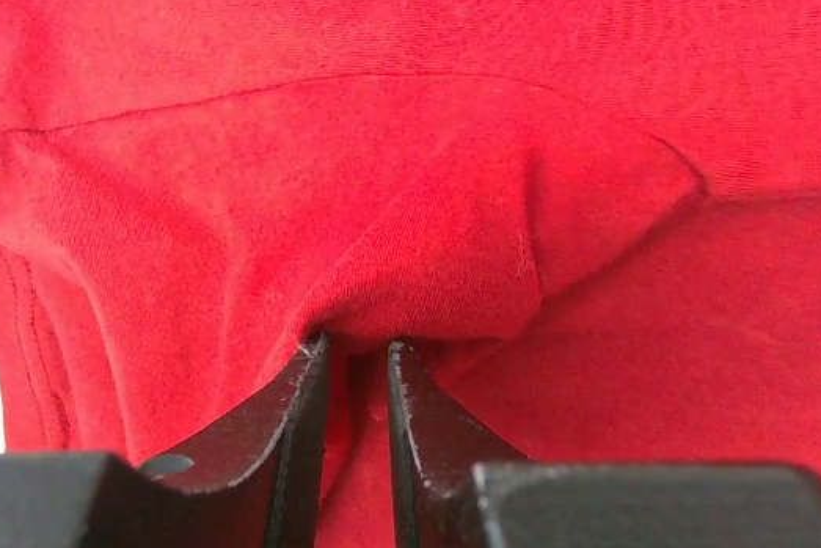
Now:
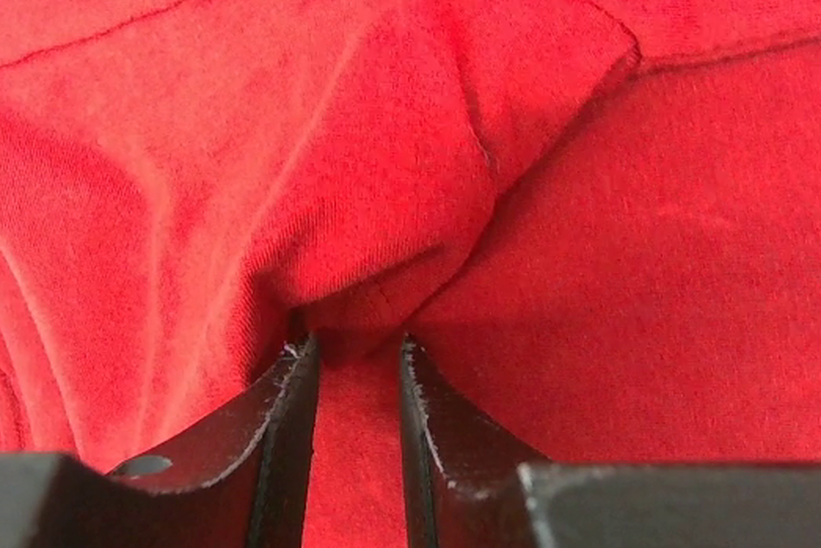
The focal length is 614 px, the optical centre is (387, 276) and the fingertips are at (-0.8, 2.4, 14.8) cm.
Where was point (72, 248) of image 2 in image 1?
[151, 293]
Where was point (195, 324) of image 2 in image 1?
[257, 369]
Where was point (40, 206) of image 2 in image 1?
[125, 252]
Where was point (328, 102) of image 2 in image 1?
[406, 192]
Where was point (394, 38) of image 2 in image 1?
[474, 144]
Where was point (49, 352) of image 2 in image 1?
[118, 387]
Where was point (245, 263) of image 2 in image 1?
[303, 314]
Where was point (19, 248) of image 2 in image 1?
[102, 290]
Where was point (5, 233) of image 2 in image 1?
[90, 274]
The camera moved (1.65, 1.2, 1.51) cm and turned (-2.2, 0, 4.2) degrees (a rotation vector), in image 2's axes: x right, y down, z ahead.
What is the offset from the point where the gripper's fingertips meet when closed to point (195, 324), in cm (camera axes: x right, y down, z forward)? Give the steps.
In image 1: (257, 369)
Lens distortion: small
With the camera's turn undone = (257, 369) rotated by (2.2, 0, -4.2) degrees = (264, 354)
Parallax in x = 264 − 195 = 69 px
Pixels from centre = 264 − 387 = -123 px
Depth = (focal length × move right − pixels from centre × move ahead) / parallax = (614 × 1.65 − (-123) × 1.51) / 69 = (1013.1 − (-185.73)) / 69 = 1198.83 / 69 = 17.4 cm
Right of the camera = (x − centre x) × depth / focal length = (195 − 387) × 17.4 / 614 = -5.4 cm
Down from the camera = (y − centre y) × depth / focal length = (324 − 276) × 17.4 / 614 = 1.4 cm
Offset = (right, down, depth) − fingertips = (-5.4, 1.4, 17.4) − (-0.8, 2.4, 14.8) = (-4.6, -1.0, 2.6) cm
Between the fingers? no
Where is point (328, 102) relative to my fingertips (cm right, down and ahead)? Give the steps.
In image 1: (406, 192)
Lens distortion: small
With the camera's turn undone = (406, 192) rotated by (2.2, 0, -4.2) degrees = (399, 167)
Parallax in x = 399 − 328 = 71 px
Pixels from centre = 399 − 387 = 12 px
Depth = (focal length × move right − pixels from centre × move ahead) / parallax = (614 × 1.65 − 12 × 1.51) / 71 = (1013.1 − 18.12) / 71 = 994.98 / 71 = 14.0 cm
Right of the camera = (x − centre x) × depth / focal length = (328 − 387) × 14.0 / 614 = -1.3 cm
Down from the camera = (y − centre y) × depth / focal length = (102 − 276) × 14.0 / 614 = -4.0 cm
Offset = (right, down, depth) − fingertips = (-1.3, -4.0, 14.0) − (-0.8, 2.4, 14.8) = (-0.5, -6.4, -0.8) cm
Between the fingers? no
